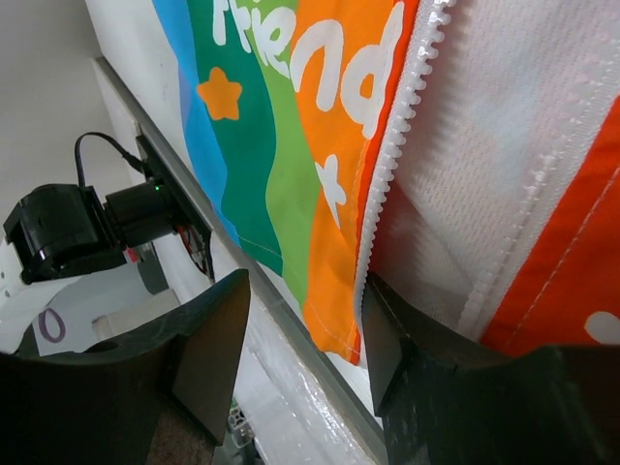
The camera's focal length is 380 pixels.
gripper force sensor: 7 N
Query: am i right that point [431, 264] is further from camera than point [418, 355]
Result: Yes.
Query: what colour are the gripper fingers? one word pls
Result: black
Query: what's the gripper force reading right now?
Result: 7 N
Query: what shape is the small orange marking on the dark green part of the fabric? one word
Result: star
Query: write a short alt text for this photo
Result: a robot gripper closes in on the edge of a colourful zippered fabric item.
